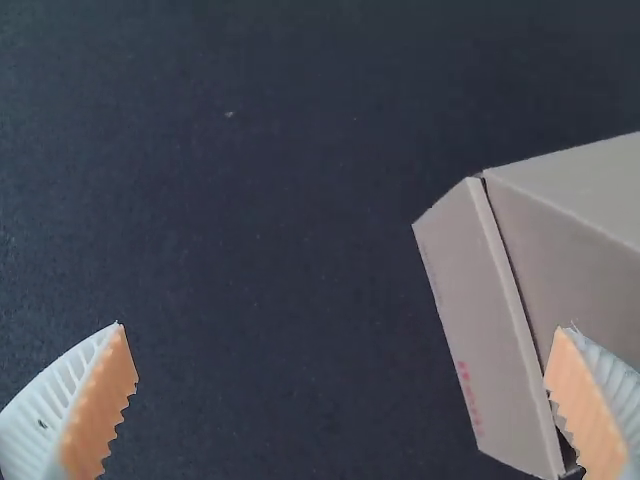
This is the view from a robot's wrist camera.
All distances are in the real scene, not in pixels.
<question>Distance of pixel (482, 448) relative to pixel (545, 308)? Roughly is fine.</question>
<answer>Roughly 12 centimeters.</answer>
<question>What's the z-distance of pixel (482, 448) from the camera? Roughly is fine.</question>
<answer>Roughly 27 centimeters.</answer>
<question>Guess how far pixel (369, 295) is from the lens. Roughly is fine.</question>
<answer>Roughly 28 centimeters.</answer>
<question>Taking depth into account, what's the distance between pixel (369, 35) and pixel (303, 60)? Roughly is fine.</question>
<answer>Roughly 4 centimeters.</answer>
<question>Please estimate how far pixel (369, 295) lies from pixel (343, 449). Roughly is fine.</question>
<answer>Roughly 8 centimeters.</answer>
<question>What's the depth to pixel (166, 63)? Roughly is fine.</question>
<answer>Roughly 29 centimeters.</answer>
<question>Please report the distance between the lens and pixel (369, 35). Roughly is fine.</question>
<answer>Roughly 31 centimeters.</answer>
